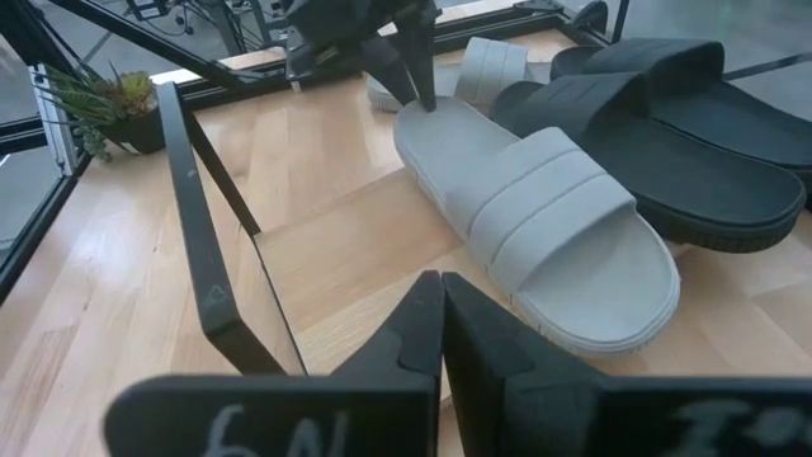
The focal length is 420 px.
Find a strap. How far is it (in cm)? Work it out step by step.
Position in the image: (539, 194)
Edges: (470, 249), (589, 159)
Size in pixels = sqrt((589 - 470)^2 + (249 - 159)^2) = 149 px
Real size: about 9.0 cm
Distance from the camera = focal length * real size / size in pixels = 420 * 9.0 / 149 = 25.4 cm
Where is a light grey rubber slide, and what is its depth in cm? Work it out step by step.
Position in the image: (567, 249)
Edges: (481, 264), (595, 164)
Size in pixels = sqrt((595 - 481)^2 + (264 - 164)^2) = 152 px
Real size: about 9.0 cm
Distance from the camera = focal length * real size / size in pixels = 420 * 9.0 / 152 = 24.9 cm
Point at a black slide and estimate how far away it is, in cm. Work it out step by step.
Position in the image: (720, 201)
Edges: (547, 86), (779, 239)
Size in pixels = sqrt((779 - 547)^2 + (239 - 86)^2) = 278 px
Real size: about 18.1 cm
Distance from the camera = focal length * real size / size in pixels = 420 * 18.1 / 278 = 27.3 cm
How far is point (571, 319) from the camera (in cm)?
21.0
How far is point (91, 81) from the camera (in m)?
0.480
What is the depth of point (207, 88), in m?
0.624
